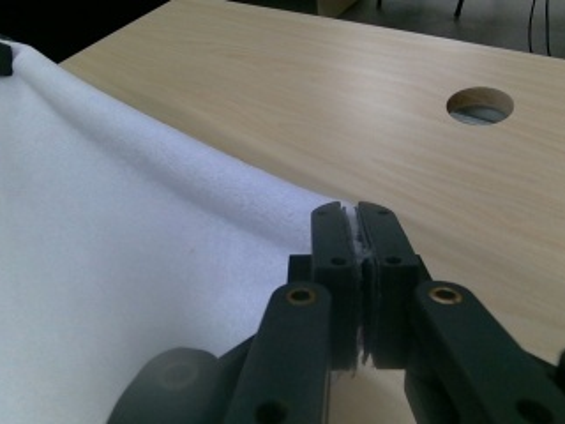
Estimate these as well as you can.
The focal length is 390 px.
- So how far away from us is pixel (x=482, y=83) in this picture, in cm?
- ~30.4 centimeters
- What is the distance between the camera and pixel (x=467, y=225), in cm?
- ~22.5 centimeters
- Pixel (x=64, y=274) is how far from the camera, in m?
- ~0.234 meters
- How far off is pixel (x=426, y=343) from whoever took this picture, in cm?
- ~6.4 centimeters
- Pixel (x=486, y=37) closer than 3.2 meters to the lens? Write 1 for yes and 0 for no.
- 1
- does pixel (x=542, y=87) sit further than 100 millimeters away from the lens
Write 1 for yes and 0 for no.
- 1
